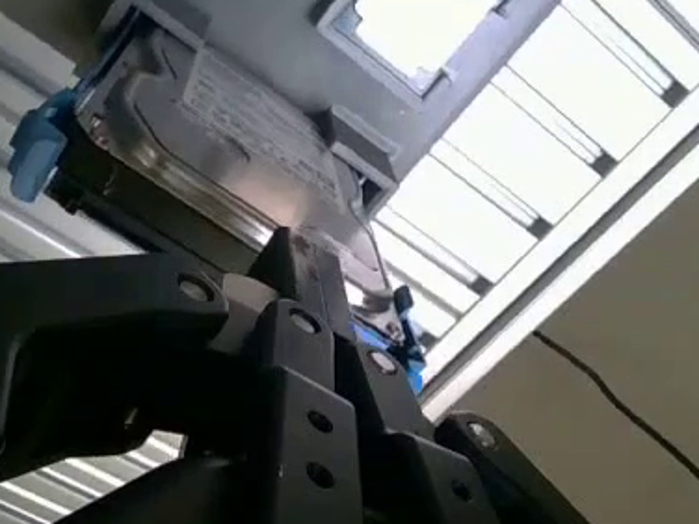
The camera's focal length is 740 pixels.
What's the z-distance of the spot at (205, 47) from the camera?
27.3cm
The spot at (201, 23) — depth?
27.9cm
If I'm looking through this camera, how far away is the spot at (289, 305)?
12.0cm
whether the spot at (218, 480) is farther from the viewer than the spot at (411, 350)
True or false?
false
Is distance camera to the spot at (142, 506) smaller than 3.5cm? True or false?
false
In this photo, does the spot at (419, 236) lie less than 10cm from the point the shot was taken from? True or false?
false
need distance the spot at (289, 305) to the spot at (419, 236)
23.9cm
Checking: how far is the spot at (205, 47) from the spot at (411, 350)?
14.7cm
